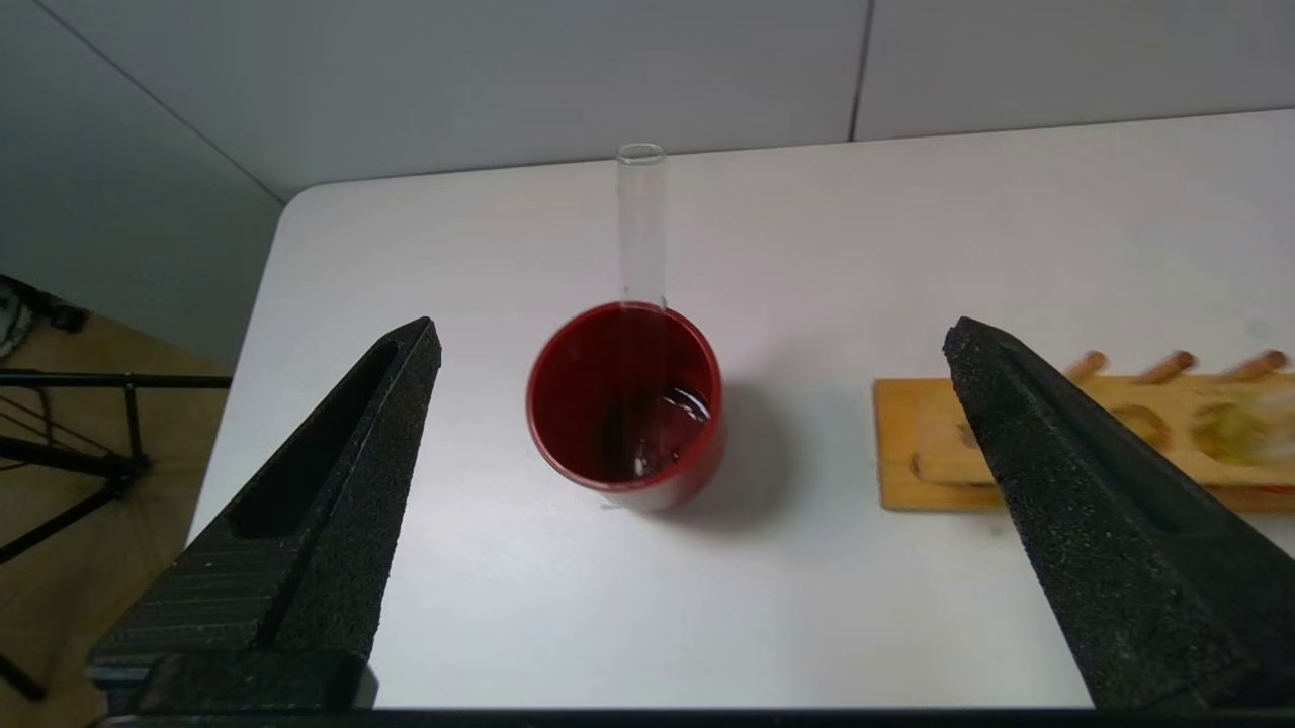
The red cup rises 88 mm from the tabletop.
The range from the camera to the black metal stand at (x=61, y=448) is 1222 mm.
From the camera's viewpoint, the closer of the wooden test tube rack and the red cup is the wooden test tube rack.
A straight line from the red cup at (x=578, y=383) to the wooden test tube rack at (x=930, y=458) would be 158 mm long.
